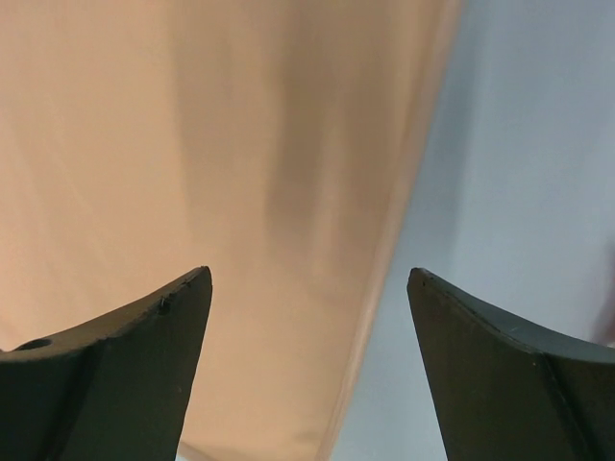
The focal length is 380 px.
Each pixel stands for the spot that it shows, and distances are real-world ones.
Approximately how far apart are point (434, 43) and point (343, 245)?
10.1cm

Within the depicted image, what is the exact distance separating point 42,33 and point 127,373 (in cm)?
21.7

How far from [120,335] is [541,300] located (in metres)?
0.178

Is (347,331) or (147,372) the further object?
(347,331)

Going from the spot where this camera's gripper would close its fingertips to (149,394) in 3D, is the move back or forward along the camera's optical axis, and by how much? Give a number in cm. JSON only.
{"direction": "back", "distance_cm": 5.4}

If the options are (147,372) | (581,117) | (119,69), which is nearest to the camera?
(147,372)

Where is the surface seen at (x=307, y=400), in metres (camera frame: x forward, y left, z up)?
(0.234, 0.002, -0.105)

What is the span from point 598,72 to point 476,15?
2.05 inches

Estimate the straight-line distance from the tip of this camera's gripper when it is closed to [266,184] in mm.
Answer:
68

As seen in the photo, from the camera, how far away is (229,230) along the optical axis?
0.212 metres

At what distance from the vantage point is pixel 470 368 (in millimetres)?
93

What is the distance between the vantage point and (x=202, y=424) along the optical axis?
0.267 metres

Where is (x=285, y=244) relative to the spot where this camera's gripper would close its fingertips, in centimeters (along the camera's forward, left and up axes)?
(5.5, 1.3, 1.1)

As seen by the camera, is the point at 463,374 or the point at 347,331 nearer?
the point at 463,374

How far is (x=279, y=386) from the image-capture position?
0.777ft

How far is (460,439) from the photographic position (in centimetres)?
9.9

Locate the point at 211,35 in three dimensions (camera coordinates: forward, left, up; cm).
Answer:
(18.1, 4.9, 9.6)

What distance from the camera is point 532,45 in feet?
0.485

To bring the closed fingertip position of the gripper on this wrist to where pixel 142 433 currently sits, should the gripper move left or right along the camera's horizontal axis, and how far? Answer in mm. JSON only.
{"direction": "left", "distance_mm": 40}

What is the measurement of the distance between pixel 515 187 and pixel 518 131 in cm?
2.4

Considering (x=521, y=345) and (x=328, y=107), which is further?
(x=328, y=107)

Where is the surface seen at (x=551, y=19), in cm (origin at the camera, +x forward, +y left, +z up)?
(14.4, -9.3, 8.3)

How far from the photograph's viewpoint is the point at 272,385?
0.781 feet

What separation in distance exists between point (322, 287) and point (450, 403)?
0.107 m

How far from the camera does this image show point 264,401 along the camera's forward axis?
244mm

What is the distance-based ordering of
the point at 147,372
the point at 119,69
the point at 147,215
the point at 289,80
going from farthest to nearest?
the point at 147,215, the point at 119,69, the point at 289,80, the point at 147,372

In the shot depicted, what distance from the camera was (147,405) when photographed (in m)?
0.094
